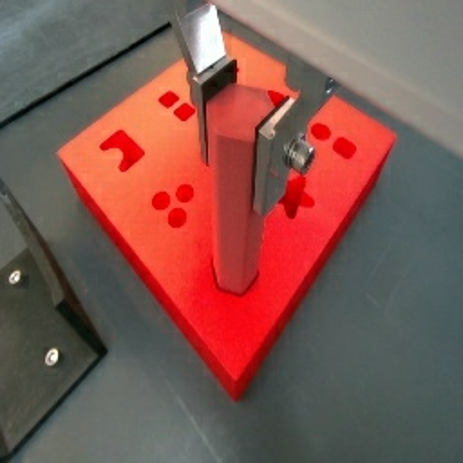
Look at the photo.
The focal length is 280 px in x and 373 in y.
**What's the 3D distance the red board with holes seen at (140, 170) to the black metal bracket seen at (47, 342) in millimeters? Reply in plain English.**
127 mm or so.

